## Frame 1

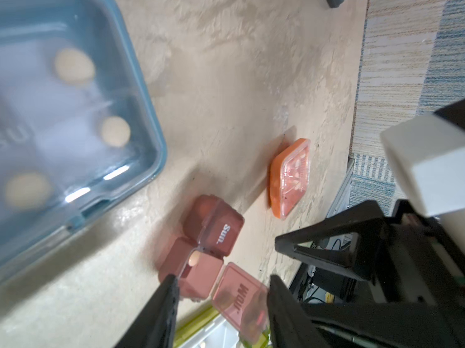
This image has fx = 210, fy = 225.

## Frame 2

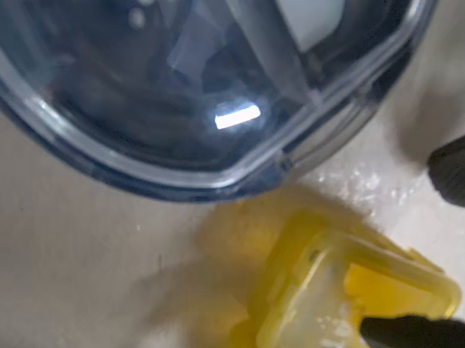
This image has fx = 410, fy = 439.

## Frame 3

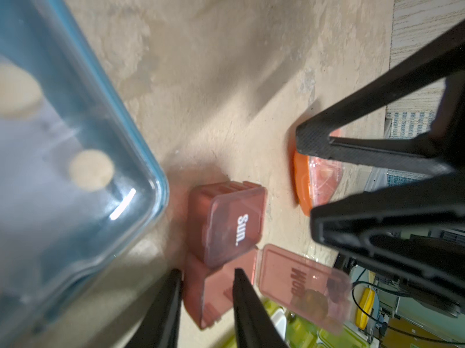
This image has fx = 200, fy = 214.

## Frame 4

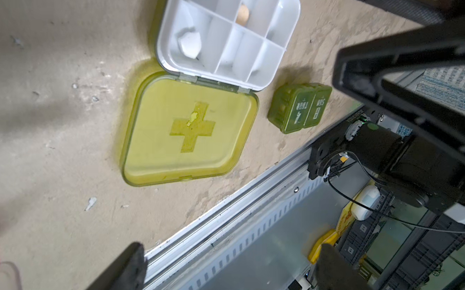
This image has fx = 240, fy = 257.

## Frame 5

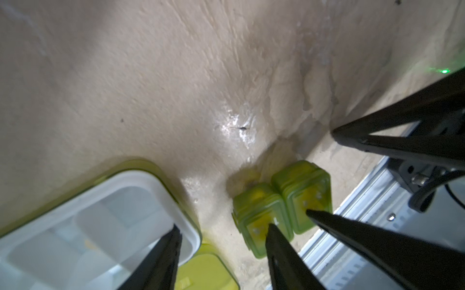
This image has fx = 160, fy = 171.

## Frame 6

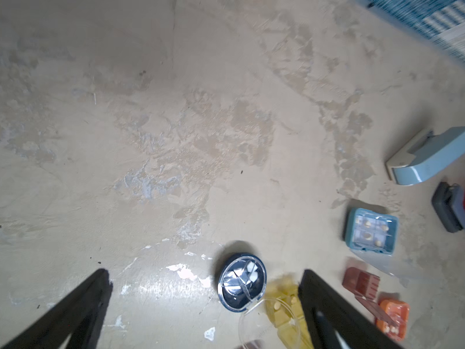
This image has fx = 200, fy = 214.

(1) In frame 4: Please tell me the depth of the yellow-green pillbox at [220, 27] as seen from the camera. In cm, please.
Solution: From the lens, the yellow-green pillbox at [220, 27] is about 12.5 cm away.
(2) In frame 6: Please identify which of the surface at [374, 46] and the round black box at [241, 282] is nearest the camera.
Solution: Between the surface at [374, 46] and the round black box at [241, 282], the lens is nearest to the round black box at [241, 282].
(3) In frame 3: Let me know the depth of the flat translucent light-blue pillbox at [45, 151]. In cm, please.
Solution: As far as I can tell, the flat translucent light-blue pillbox at [45, 151] is 4.7 cm from the camera.
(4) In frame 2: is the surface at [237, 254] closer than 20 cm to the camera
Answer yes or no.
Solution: Yes
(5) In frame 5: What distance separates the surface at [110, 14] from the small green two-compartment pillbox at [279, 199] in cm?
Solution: The real-world distance between the surface at [110, 14] and the small green two-compartment pillbox at [279, 199] is approximately 11.1 cm.
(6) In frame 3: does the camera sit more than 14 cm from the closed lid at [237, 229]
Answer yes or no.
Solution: No
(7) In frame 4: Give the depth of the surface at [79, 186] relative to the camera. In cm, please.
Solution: Along the camera's viewing axis, the surface at [79, 186] is 13.3 cm out.
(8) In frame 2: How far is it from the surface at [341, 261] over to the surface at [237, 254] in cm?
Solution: In the real scene, the surface at [341, 261] and the surface at [237, 254] are separated by 2.4 cm, point to point.
